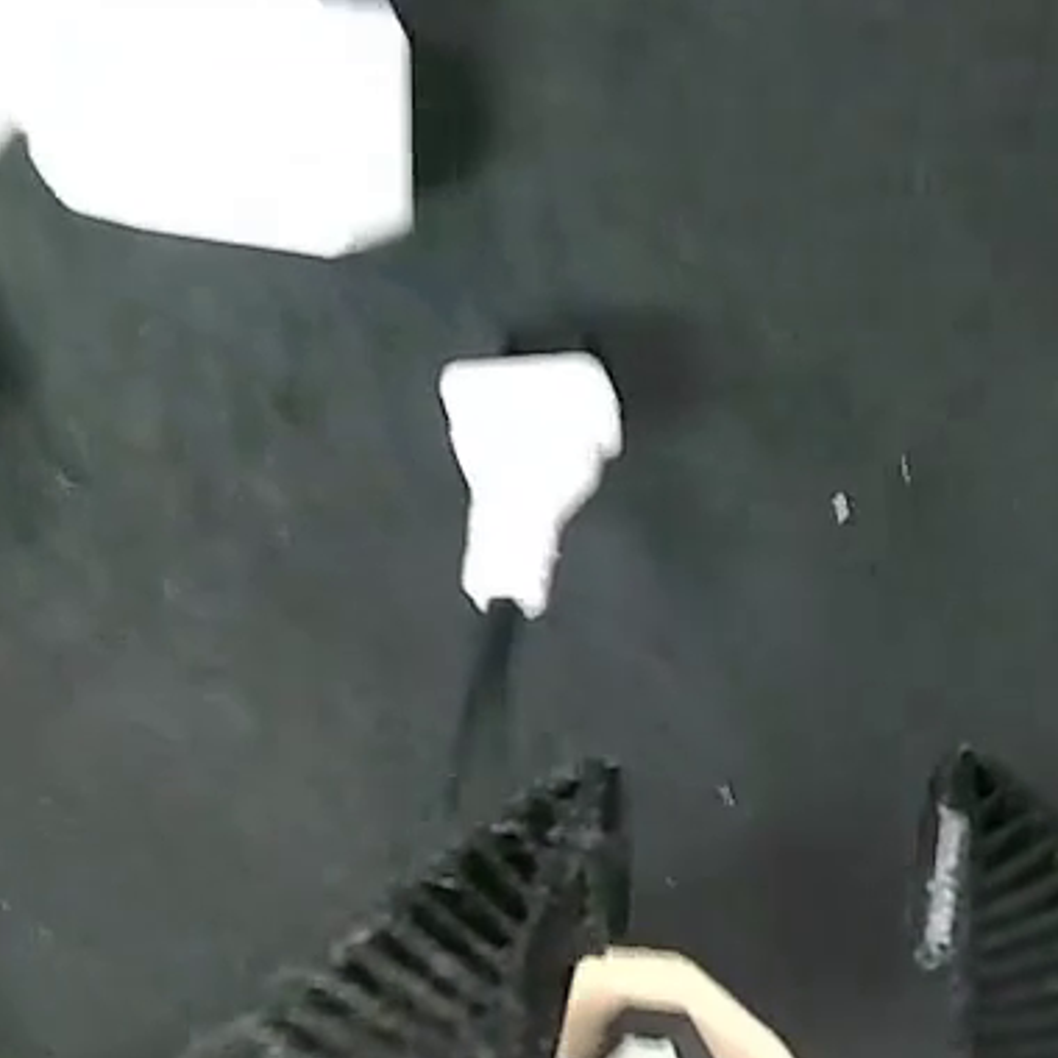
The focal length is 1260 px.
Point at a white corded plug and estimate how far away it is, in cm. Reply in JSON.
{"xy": [535, 427], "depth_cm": 19.5}
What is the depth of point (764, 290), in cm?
19.0
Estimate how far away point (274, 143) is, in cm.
16.2
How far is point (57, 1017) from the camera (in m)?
0.262
